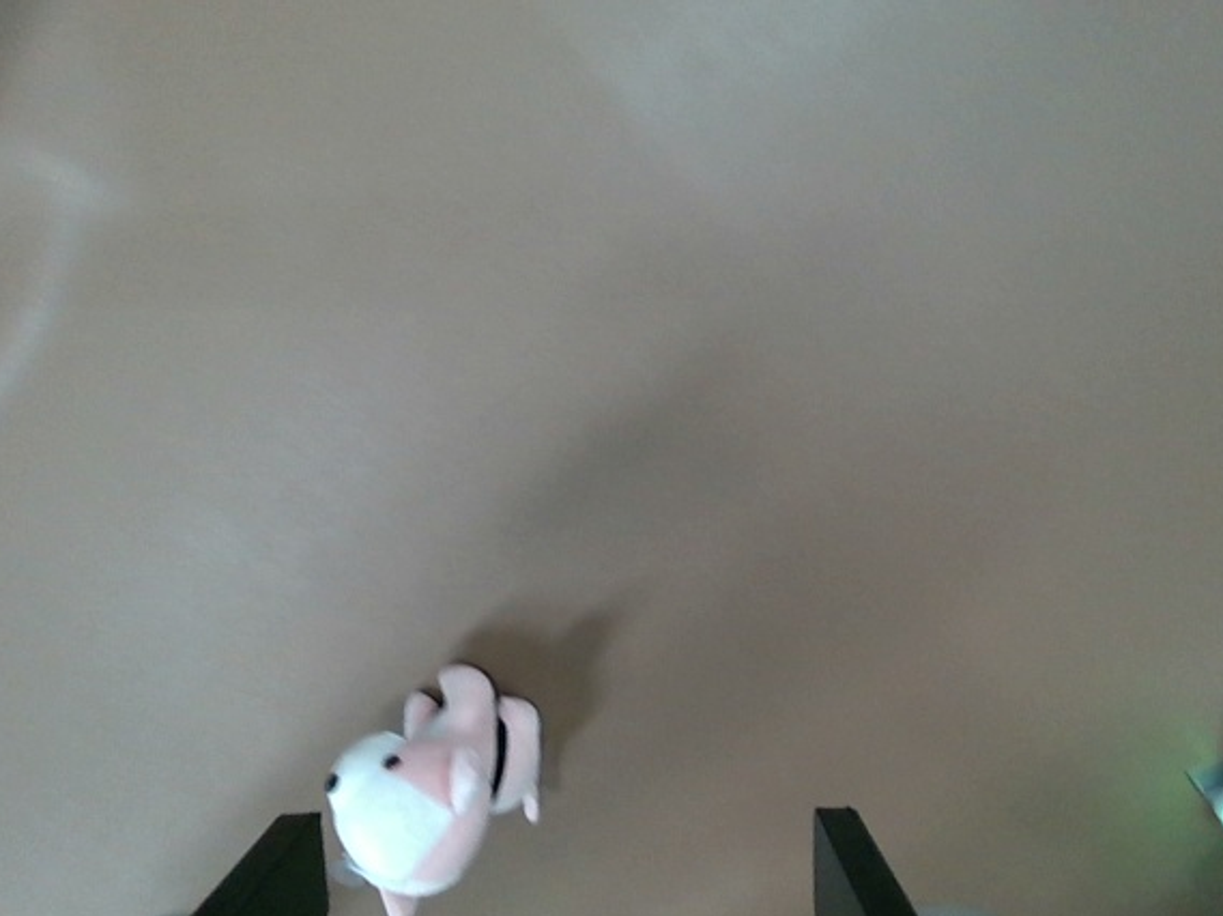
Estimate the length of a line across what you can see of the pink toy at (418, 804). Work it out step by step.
Real span ≈ 17.8 cm
Opposite edges: (348, 863), (532, 708)
Span in the image = √((532 − 348)² + (863 − 708)²) = 241 px
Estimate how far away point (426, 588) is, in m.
0.643
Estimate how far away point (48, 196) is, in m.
0.545
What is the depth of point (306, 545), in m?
0.637
